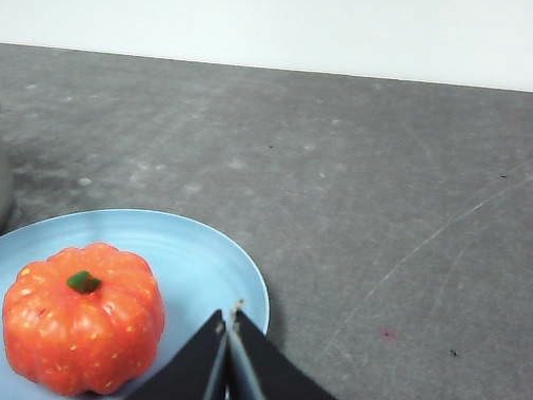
Input: Compared with the left side of the image, does the right side show less or more of the pumpkin?
Output: less
Input: To tow the pumpkin toward the nearer side edge of the picture, do you pull it right?
Output: no
